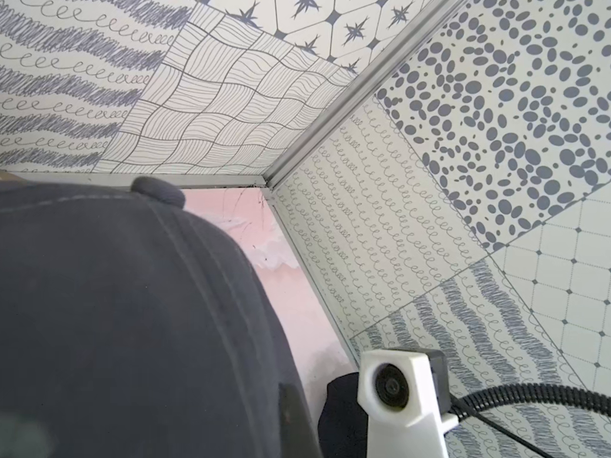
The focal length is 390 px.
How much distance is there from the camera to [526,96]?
595 millimetres

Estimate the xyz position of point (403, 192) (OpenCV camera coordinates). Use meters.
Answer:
(0.169, -0.063, 0.711)

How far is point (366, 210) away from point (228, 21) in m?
0.426

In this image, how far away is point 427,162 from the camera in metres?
0.684

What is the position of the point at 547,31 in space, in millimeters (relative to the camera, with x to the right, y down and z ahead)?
(343, -267, 571)

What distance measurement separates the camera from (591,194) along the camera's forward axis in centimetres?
56.6

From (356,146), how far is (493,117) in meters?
0.234

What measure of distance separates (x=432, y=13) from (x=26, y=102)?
588mm

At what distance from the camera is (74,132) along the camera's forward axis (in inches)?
17.28

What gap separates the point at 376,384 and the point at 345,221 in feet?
1.840

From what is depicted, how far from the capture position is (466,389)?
0.687m

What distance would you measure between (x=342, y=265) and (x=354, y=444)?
1.082ft

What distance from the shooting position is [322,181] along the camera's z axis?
801 mm

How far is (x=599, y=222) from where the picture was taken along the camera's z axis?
56.5 cm

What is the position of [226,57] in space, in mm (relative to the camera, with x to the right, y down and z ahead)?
(-101, -204, 474)

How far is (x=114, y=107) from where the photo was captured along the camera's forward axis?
1.442 feet

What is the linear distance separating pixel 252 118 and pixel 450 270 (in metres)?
0.399

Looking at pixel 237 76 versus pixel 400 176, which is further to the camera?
pixel 400 176

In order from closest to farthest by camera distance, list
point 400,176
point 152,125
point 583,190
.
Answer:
point 152,125, point 583,190, point 400,176

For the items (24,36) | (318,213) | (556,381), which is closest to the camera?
(24,36)

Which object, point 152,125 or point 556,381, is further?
point 556,381

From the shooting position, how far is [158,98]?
0.468 m
